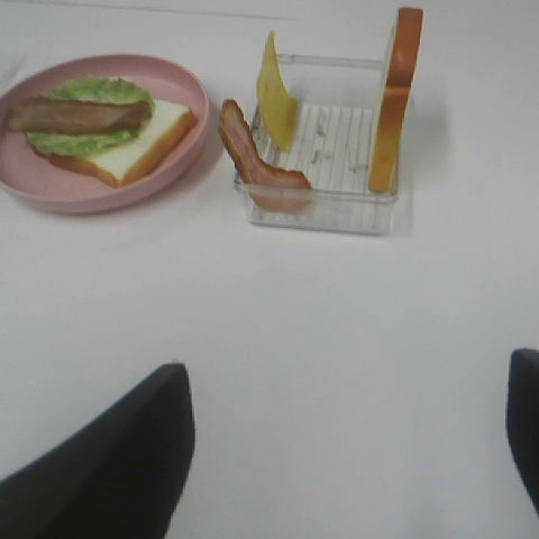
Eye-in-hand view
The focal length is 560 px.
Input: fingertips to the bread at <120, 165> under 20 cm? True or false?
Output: false
